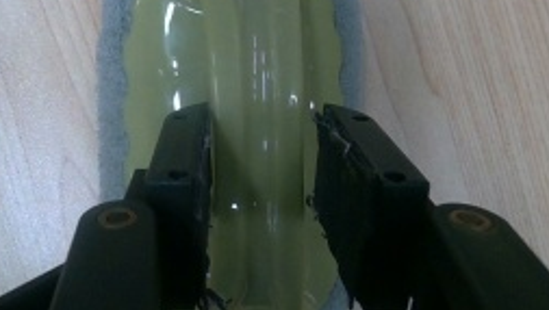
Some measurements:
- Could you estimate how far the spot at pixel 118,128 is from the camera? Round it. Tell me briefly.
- The spot at pixel 118,128 is at a depth of 14 cm.
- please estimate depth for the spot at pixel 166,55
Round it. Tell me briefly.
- From where the picture was taken, the spot at pixel 166,55 is about 10 cm away.
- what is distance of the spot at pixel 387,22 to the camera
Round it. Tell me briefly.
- The spot at pixel 387,22 appears at a camera distance of 17 cm.
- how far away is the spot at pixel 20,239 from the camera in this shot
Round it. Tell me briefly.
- From where the picture was taken, the spot at pixel 20,239 is about 15 cm away.
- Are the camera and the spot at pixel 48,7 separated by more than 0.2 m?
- no
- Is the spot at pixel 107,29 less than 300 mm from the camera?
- yes
